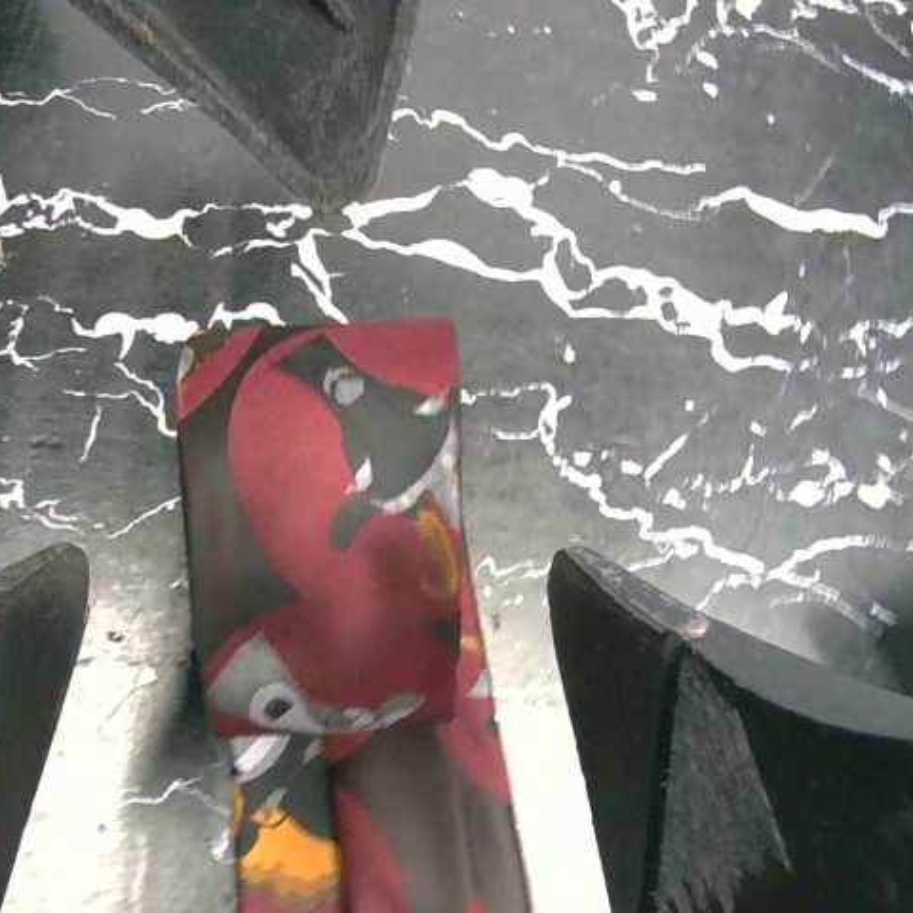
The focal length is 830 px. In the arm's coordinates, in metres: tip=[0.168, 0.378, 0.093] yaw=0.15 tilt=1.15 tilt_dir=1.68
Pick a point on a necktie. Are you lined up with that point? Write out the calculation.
Necktie: pixel (318, 446)
Spot straight below the gripper: (308, 579)
Gap right in the image ≈ 0.002 m
Gap up in the image ≈ 0.028 m
Image right, in the arm's axes = (cos(yaw), sin(yaw)) = (cos(0.15), sin(0.15)) = (0.989, 0.149)
Image up, in the arm's axes = (-sin(yaw), cos(yaw)) = (-0.149, 0.989)
Move = gap right × image right + gap up × image up = 0.002 × (0.989, 0.149) + 0.028 × (-0.149, 0.989) = (-0.002, 0.028) m
Target = tip + move = (0.168, 0.378) + (-0.002, 0.028) = (0.166, 0.406) m
Length of the move = √((-0.002)² + 0.028²) = 0.028 m
Lined up (within 0.02 m)? 0.028 ≥ 0.02, so no
